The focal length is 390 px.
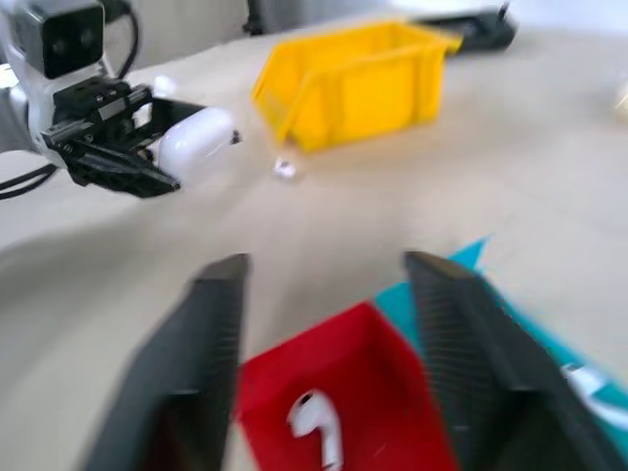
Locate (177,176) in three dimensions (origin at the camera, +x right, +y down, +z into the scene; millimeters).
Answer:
(-85, -36, 240)

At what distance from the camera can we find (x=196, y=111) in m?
0.267

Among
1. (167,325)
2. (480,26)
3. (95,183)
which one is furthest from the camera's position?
(480,26)

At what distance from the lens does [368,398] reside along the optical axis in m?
0.188

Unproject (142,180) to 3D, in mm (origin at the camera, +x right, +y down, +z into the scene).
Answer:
(-104, -33, 235)

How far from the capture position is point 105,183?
0.251 meters

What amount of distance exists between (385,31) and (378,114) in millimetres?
137

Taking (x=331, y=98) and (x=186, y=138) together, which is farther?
(x=331, y=98)

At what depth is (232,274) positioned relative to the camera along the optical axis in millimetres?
81

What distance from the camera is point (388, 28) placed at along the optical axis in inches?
17.71

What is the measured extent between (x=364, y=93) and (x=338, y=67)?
1.54 inches

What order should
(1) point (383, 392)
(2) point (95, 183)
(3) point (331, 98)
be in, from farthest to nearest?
(3) point (331, 98), (2) point (95, 183), (1) point (383, 392)

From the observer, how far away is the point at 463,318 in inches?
2.73

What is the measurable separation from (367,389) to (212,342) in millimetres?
145

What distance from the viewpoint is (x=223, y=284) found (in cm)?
7.7

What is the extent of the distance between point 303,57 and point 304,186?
17.0cm

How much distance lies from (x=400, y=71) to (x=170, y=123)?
8.41 inches

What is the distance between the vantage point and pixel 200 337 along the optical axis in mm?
65

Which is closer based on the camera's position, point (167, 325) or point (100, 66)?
point (167, 325)

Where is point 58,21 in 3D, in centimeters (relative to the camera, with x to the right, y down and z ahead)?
(-14.5, -12.2, 21.8)

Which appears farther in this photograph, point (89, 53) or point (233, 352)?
point (89, 53)

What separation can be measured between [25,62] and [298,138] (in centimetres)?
21.0

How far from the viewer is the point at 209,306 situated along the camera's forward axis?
7.1 centimetres
